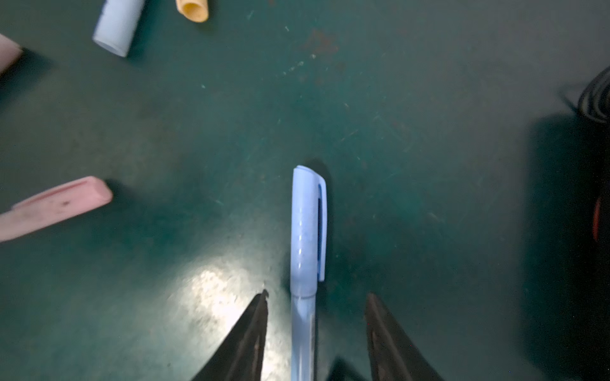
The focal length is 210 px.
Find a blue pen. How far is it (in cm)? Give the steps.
Pixel: (302, 329)
Edges: (290, 273), (324, 273)
Apparent span = 324 - 290 = 34 px
Physical span ~ 1.8 cm
Depth = focal length * physical span / apparent span = 210 * 1.8 / 34 = 11.1 cm
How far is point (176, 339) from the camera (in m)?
0.114
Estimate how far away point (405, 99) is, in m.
0.117
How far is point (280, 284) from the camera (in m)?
0.114
